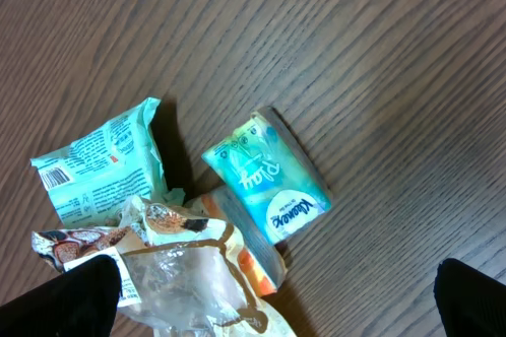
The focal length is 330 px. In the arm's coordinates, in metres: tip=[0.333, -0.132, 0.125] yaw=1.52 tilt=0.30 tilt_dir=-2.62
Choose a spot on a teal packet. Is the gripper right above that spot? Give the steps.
Teal packet: pixel (258, 159)
Going straight down, the gripper lands at: (309, 182)
Offset right in the picture ≈ -0.030 m
Offset up in the picture ≈ 0.013 m
Picture right, in the arm's axes = (cos(yaw), sin(yaw)) = (cos(1.52), sin(1.52)) = (0.051, 0.999)
Picture up, in the arm's axes = (-sin(yaw), cos(yaw)) = (-0.999, 0.051)
Move = offset right × picture right + offset up × picture up = -0.030 × (0.051, 0.999) + 0.013 × (-0.999, 0.051) = (-0.015, -0.029) m
Goal = tip + move = (0.333, -0.132) + (-0.015, -0.029) = (0.318, -0.161) m
Length of the move = √((-0.015)² + (-0.029)²) = 0.033 m
Lined up (within 0.02 m)? 0.033 ≥ 0.02, so no
